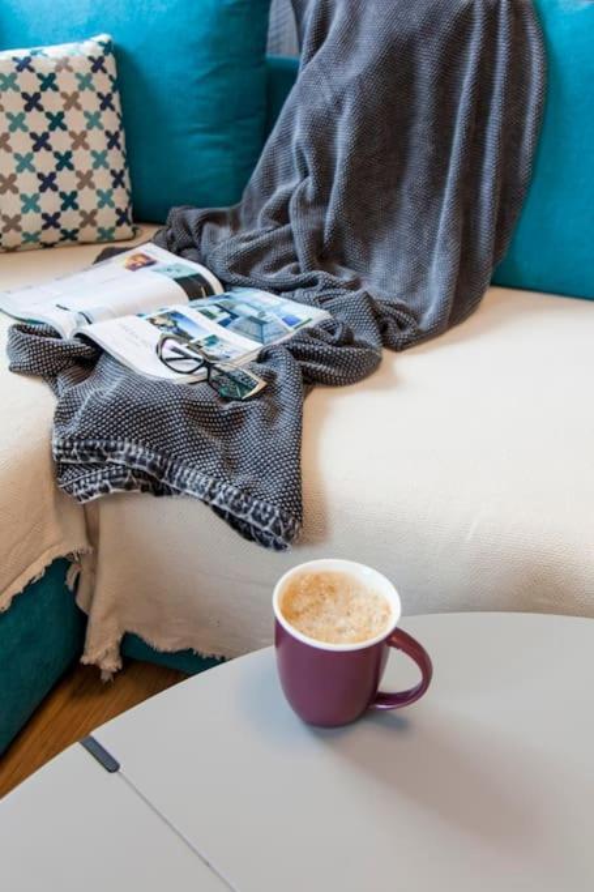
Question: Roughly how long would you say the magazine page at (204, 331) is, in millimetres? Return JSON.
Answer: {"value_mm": 266}

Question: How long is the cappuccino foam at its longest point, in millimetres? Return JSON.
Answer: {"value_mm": 75}

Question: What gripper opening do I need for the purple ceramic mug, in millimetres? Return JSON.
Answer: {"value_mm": 95}

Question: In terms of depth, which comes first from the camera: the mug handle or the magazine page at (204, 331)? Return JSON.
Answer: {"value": "mug handle"}

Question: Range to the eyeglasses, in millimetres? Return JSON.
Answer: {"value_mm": 1217}

